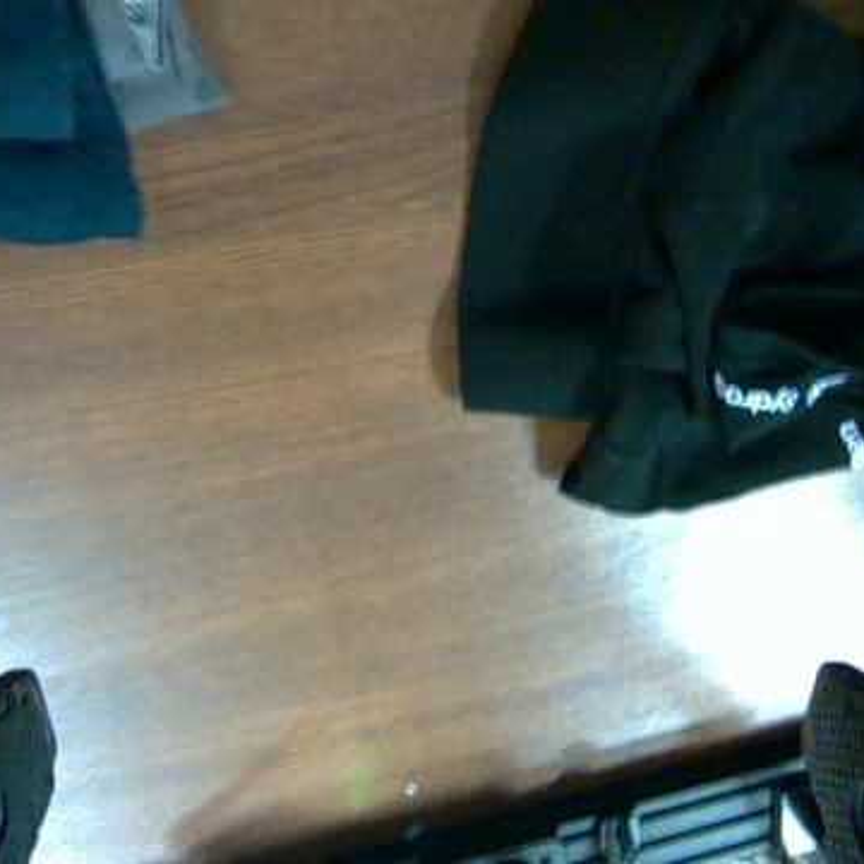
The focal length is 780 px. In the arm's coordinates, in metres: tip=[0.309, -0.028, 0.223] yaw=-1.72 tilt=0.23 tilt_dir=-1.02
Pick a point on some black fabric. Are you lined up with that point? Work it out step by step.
Black fabric: pixel (834, 243)
Spot straight below the gripper: (331, 339)
Gap right in the image ≈ 0.196 m
Gap up in the image ≈ 0.041 m
Image right, in the arm's axes = (cos(yaw), sin(yaw)) = (cos(-1.72), sin(-1.72)) = (-0.149, -0.989)
Image up, in the arm's axes = (-sin(yaw), cos(yaw)) = (0.989, -0.149)
Move = gap right · image right + gap up · image up = 0.196 · (-0.149, -0.989) + 0.041 · (0.989, -0.149) = (0.011, -0.200) m
New position = tip + move = (0.309, -0.028) + (0.011, -0.200) = (0.320, -0.228) m
Length of the move = √(0.011² + (-0.200)²) = 0.200 m
Lined up (within 0.02 m)? 0.200 ≥ 0.02, so no
